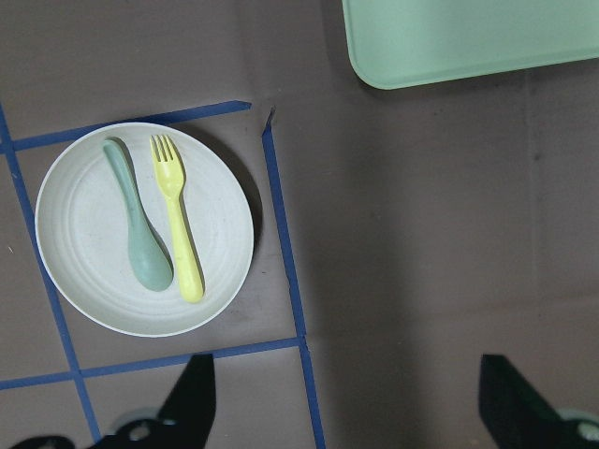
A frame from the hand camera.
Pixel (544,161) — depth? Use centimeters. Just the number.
41.1
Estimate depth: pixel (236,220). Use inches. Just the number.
16.5
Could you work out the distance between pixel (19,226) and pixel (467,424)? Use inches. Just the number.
20.1
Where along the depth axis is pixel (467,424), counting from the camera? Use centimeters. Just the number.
46.8
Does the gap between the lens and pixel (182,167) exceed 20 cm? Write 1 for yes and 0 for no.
1
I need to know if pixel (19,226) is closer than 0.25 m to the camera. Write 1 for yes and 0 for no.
0
